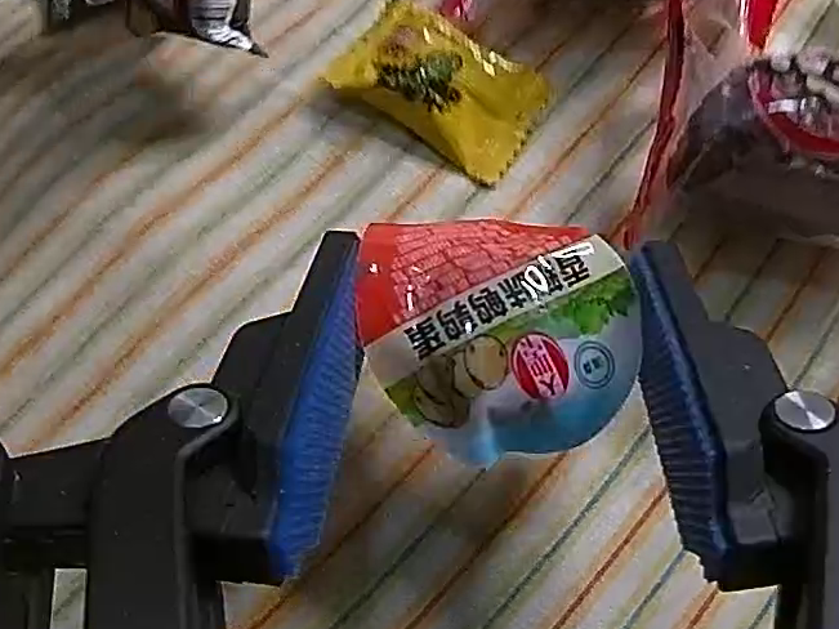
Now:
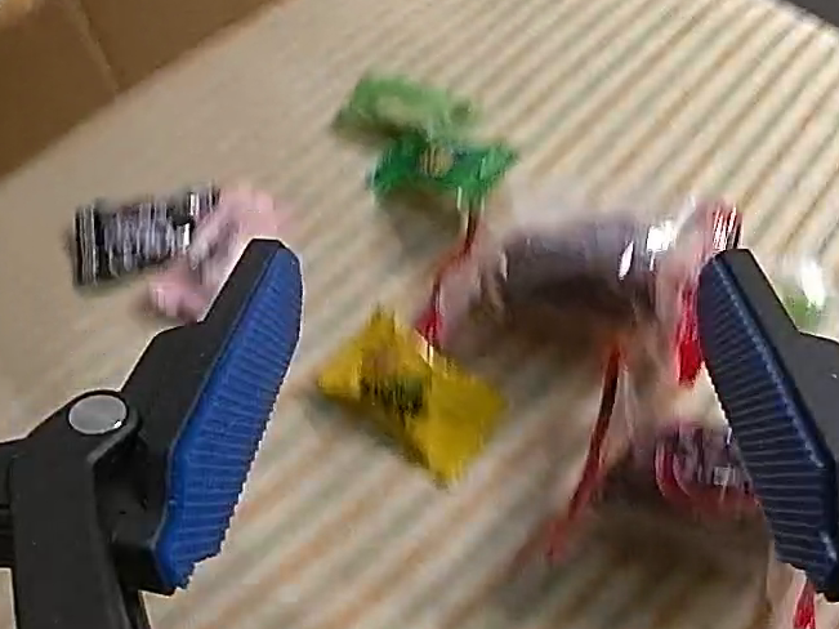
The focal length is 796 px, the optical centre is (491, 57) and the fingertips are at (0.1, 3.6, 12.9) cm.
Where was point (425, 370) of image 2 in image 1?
[452, 49]
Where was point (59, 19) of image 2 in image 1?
out of view
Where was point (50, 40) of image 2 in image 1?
out of view
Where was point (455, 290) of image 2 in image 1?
out of view
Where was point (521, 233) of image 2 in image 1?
out of view
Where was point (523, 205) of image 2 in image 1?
out of view
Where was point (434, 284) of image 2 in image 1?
out of view
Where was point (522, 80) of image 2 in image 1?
out of view
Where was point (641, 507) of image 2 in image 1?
[731, 189]
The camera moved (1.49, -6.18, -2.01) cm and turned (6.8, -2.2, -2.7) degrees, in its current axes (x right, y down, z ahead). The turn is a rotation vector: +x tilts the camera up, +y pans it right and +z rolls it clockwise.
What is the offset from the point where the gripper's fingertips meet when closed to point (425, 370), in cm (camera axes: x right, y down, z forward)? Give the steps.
Match in image 1: (452, 49)
Lens distortion: too large to triangulate
Depth by eye ≈ 19.2 cm
Right of the camera ≈ -1.7 cm
Down from the camera ≈ 8.0 cm
Offset = (right, down, depth) − fingertips = (-1.7, 8.0, 19.2) − (0.1, 3.6, 12.9) = (-1.8, 4.4, 6.3) cm
Between the fingers? no
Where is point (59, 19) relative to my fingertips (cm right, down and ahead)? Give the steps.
Match in image 1: out of view, so can't triangulate
Depth by eye ≈ 23.6 cm
Right of the camera ≈ -14.3 cm
Down from the camera ≈ -1.2 cm
Offset = (right, down, depth) − fingertips = (-14.3, -1.2, 23.6) − (0.1, 3.6, 12.9) = (-14.4, -4.8, 10.7) cm
Between the fingers? no
